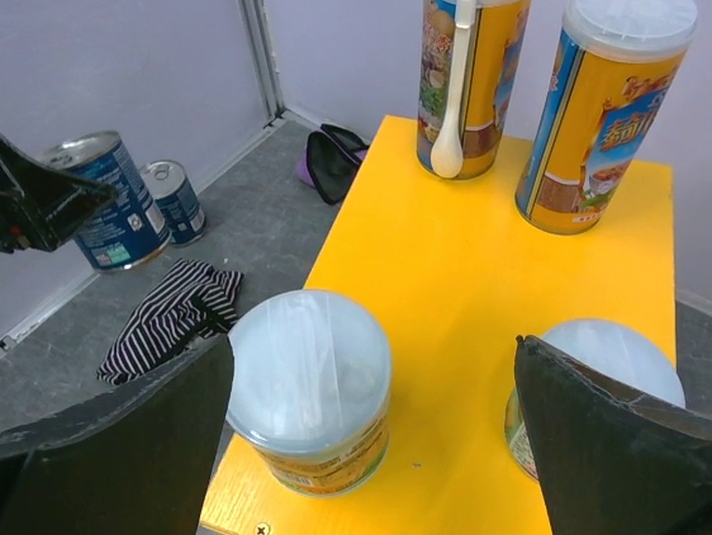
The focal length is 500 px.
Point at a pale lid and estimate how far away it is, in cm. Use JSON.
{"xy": [618, 24], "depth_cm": 24.3}
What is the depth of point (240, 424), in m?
0.198
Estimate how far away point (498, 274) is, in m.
0.337
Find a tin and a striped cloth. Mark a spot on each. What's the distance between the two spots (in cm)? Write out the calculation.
Tin: pixel (167, 183), depth ≈ 73.9 cm
Striped cloth: pixel (190, 306), depth ≈ 69.7 cm
Gap in the image plane ≈ 19.0 cm
Depth gap = 73.9 - 69.7 = 4.2 cm
Distance = sqrt(gap in the image plane^2 + depth gap^2) = sqrt(19.0^2 + 4.2^2) = 19.5 cm
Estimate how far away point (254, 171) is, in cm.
90.1
